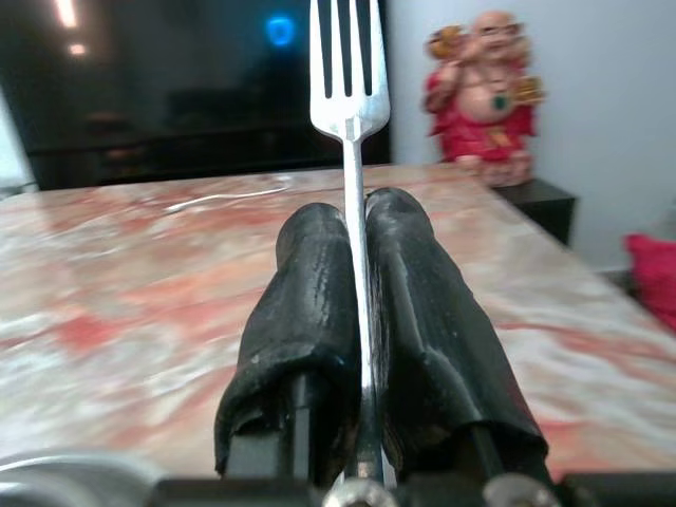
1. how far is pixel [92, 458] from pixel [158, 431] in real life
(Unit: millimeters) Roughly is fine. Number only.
57
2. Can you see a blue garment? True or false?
False
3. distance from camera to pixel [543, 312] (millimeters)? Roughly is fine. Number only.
345
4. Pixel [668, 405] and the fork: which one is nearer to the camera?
fork
